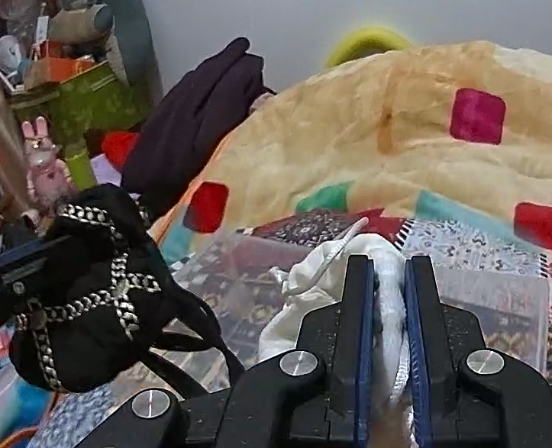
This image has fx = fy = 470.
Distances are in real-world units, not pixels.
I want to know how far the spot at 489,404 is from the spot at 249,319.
345 mm
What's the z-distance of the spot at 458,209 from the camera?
539 mm
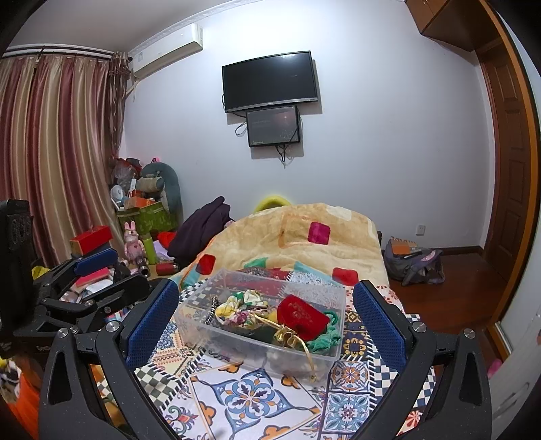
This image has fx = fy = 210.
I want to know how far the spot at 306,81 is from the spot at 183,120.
1135 mm
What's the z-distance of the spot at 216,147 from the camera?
1680 mm
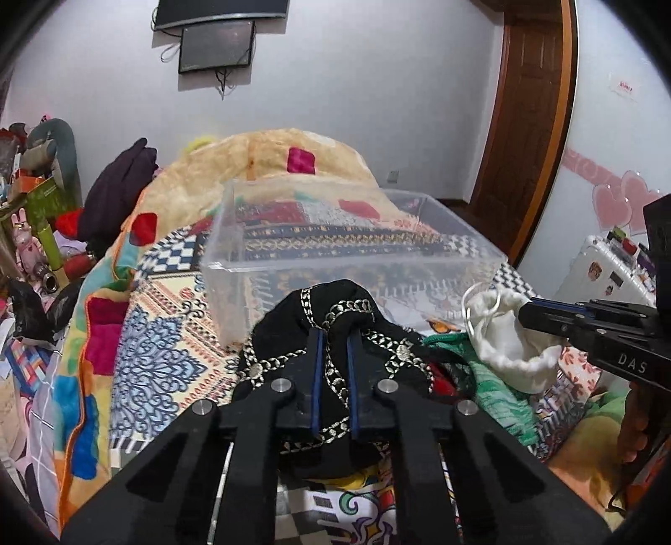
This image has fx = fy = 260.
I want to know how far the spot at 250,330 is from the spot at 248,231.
168 mm
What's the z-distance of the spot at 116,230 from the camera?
531 mm
